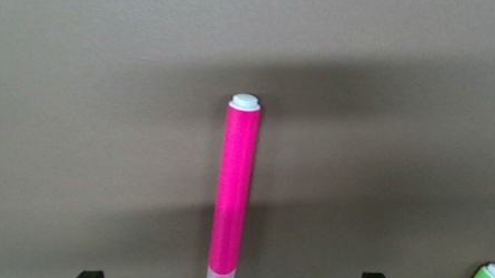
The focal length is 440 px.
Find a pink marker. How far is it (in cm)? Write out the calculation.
Position in the image: (244, 110)
Edges: (214, 209), (243, 213)
Size in the image = sqrt((243 - 214)^2 + (213 - 209)^2) = 29 px
Physical size: about 1.5 cm
Depth = focal length * physical size / size in the image = 440 * 1.5 / 29 = 22.8 cm
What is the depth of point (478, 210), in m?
0.23
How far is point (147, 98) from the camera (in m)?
0.22
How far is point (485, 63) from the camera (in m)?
0.21
